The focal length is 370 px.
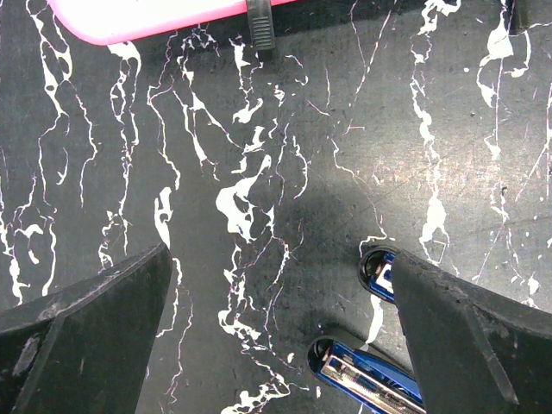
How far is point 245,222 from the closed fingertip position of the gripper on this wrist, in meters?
0.102

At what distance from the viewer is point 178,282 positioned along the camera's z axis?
10.21 inches

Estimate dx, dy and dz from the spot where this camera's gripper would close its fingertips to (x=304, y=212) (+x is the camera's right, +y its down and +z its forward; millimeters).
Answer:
(18, -15, 91)

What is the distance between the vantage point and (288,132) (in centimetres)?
24.1

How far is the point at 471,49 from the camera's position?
21.8 cm

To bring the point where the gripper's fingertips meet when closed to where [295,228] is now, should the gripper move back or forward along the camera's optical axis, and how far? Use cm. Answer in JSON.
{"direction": "forward", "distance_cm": 9.3}

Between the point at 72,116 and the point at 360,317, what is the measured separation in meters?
0.246

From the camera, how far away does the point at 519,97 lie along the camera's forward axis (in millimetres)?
213

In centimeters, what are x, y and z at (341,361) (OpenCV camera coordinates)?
(3.8, 8.9, 21.1)

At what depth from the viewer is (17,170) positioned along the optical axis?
0.283m

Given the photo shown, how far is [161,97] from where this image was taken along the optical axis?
25.9 cm

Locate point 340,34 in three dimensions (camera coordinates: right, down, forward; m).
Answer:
(0.040, -0.108, 0.233)

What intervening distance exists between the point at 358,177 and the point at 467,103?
0.254 feet

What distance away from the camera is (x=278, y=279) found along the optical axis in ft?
0.804

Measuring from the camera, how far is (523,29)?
0.212 meters

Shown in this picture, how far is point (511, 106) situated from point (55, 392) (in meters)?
0.249

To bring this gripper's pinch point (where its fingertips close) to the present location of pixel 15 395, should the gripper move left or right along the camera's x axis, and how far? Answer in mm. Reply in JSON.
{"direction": "left", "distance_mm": 47}

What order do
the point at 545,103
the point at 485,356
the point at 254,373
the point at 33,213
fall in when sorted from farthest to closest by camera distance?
the point at 33,213 → the point at 254,373 → the point at 545,103 → the point at 485,356

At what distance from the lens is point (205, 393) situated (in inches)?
10.15

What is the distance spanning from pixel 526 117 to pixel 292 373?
214 mm

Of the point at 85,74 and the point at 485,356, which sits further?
the point at 85,74

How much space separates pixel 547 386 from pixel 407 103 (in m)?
0.194

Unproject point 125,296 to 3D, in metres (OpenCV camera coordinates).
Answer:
(-0.044, 0.026, 0.110)

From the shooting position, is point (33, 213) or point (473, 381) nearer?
point (473, 381)

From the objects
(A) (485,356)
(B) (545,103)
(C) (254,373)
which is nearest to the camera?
(A) (485,356)

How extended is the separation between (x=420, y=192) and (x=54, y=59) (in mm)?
274
